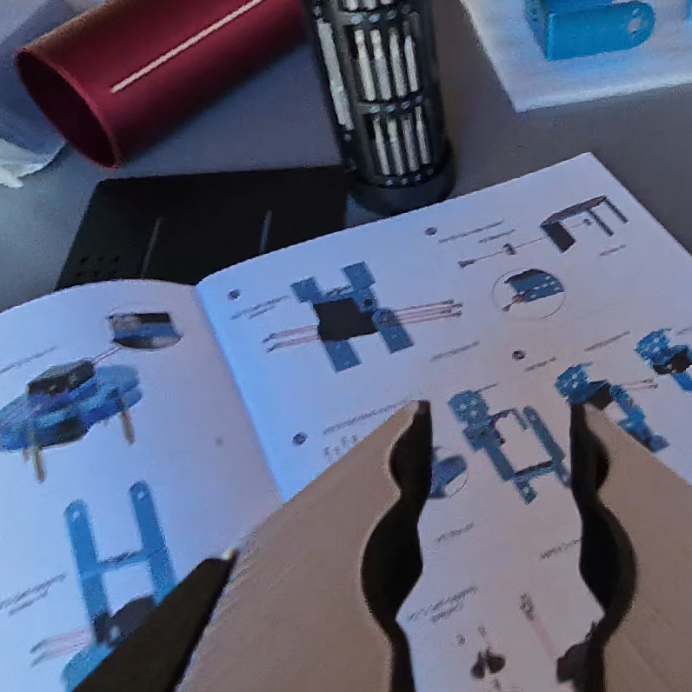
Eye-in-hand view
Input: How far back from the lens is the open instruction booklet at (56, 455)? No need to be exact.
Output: about 11 inches
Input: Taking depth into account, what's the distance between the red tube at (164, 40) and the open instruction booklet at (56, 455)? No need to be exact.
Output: about 9 inches
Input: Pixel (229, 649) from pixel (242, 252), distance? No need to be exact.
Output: about 12 inches
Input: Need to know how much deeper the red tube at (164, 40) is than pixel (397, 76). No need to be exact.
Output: about 4 inches
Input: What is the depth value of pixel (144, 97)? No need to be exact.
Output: about 16 inches
